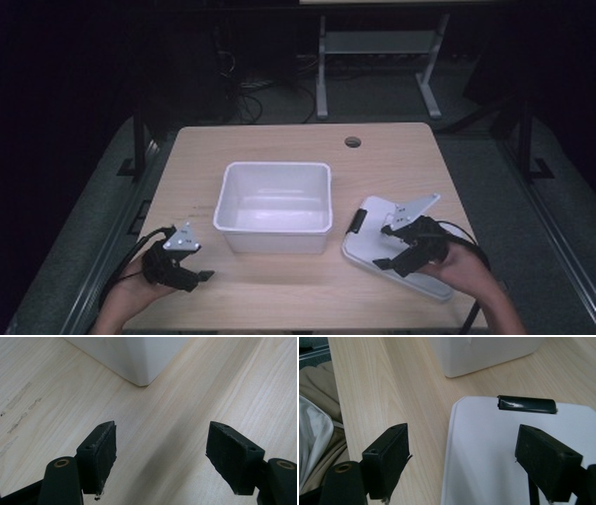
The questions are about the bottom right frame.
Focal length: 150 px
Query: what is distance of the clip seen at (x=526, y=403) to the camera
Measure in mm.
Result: Looks like 182 millimetres.
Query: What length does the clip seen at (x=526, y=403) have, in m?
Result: 0.067 metres end to end.
